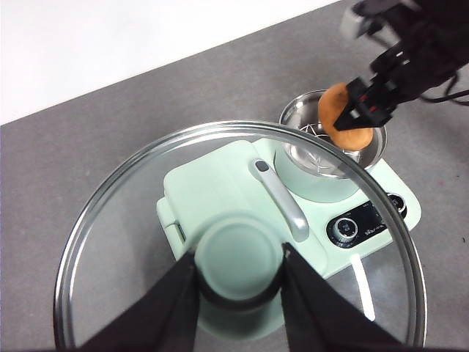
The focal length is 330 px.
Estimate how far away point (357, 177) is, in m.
0.17
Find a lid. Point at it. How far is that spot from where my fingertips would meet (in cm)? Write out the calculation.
Where the fingertips would meet: at (242, 256), depth ~ 12.3 cm
Lid: at (187, 192), depth ~ 50.3 cm
Ahead = object depth - fingertip depth = 50.3 - 12.3 = 38.0 cm
Right of the fingertips ~ -8.0 cm
Down from the fingertips ~ -0.5 cm
Distance = sqrt(ahead**2 + right**2 + down**2) = sqrt(38.0**2 + (-8.0)**2 + (-0.5)**2) = 38.8 cm
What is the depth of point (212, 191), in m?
0.50
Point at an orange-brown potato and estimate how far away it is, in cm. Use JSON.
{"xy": [334, 99], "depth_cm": 45.0}
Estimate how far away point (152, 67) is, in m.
0.76
